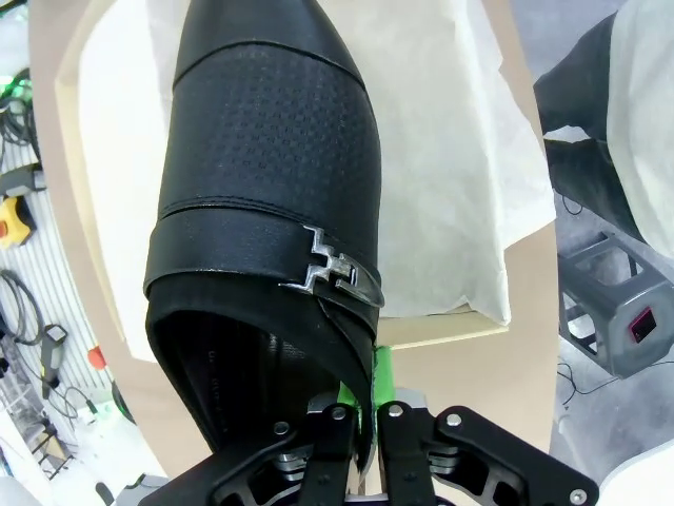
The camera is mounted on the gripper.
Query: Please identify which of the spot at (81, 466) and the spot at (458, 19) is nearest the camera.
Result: spot at (458, 19)
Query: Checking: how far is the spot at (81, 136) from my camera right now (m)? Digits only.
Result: 0.360
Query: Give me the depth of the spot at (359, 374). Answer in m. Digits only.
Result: 0.122
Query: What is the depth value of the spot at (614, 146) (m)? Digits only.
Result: 0.334
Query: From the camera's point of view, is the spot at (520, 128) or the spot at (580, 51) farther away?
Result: spot at (580, 51)
